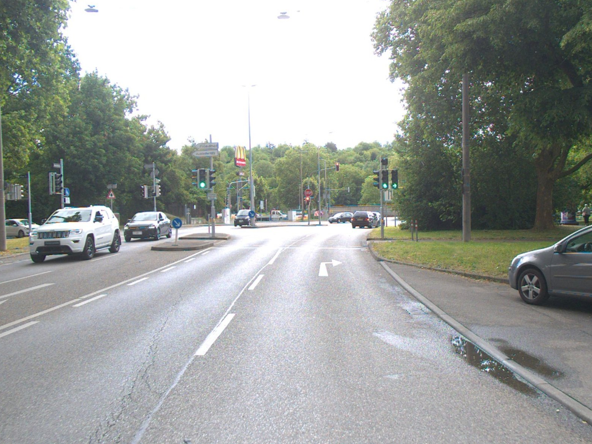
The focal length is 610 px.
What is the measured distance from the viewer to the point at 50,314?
9889mm

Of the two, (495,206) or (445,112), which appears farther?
(495,206)

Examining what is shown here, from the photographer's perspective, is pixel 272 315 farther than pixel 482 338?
Yes

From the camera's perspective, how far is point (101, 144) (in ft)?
194

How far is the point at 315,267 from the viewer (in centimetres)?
1746

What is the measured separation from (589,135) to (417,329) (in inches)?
517

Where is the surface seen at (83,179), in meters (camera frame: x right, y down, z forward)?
(-21.01, -4.00, 61.62)

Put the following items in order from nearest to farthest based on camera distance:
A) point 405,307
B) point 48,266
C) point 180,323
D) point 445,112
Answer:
1. point 180,323
2. point 405,307
3. point 48,266
4. point 445,112

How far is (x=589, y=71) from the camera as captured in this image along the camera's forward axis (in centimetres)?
1699

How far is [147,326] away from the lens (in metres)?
8.69

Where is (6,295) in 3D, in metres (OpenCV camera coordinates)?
(-5.76, 1.39, 12.48)

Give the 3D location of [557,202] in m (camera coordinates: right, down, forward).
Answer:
(16.67, -1.17, 38.00)

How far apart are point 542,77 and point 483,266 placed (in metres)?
6.92

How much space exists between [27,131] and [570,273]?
36542mm

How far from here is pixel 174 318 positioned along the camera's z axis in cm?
946

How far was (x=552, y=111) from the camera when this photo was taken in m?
16.2

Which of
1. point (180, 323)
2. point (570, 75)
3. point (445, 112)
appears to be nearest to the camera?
point (180, 323)

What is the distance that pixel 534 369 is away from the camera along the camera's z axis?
246 inches

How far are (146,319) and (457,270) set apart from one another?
851 centimetres

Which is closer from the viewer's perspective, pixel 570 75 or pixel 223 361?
pixel 223 361

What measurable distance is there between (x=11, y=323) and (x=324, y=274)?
814 centimetres

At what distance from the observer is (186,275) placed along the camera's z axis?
51.5 ft

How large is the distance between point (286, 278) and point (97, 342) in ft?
24.6
